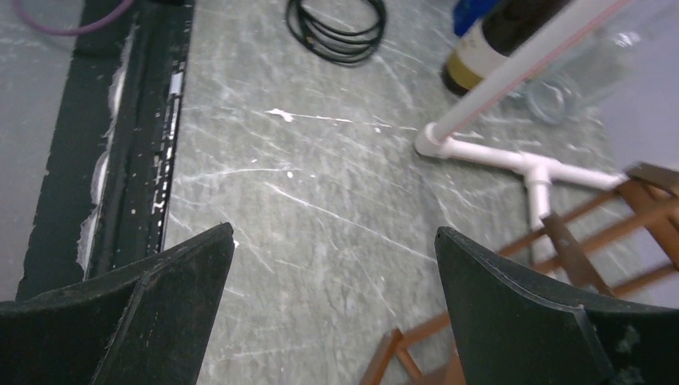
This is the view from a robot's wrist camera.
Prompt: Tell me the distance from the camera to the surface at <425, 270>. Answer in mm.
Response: 450 mm.

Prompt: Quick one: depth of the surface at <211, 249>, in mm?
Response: 126 mm.

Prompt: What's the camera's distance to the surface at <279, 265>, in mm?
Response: 400 mm.

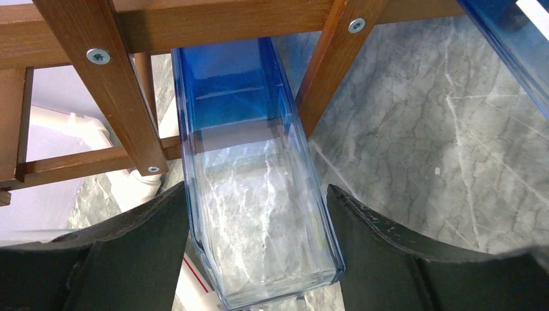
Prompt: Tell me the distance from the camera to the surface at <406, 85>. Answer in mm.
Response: 185 mm.

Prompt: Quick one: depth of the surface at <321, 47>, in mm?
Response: 134 mm.

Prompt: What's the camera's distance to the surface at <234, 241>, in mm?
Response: 116 mm.

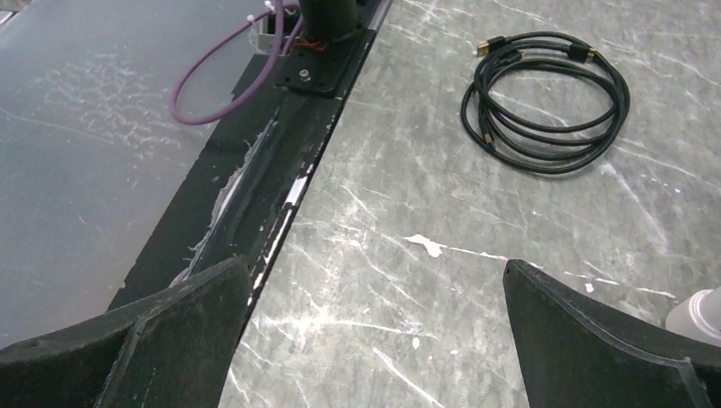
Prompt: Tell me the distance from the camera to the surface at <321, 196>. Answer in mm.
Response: 409 mm.

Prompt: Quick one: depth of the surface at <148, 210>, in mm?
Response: 423 mm.

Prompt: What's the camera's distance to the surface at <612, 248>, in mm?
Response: 341 mm.

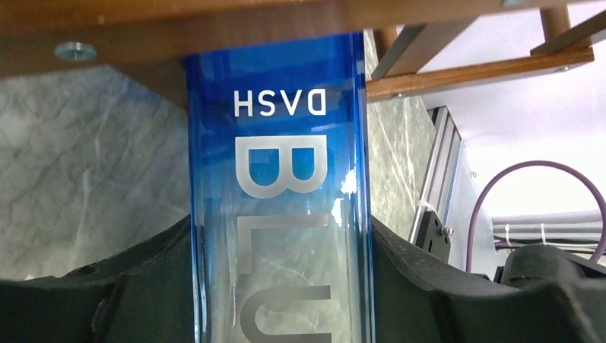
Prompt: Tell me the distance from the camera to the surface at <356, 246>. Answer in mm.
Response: 106 mm.

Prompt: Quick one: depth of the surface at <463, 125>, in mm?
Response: 517 mm.

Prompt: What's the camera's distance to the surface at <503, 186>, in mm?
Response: 567 mm.

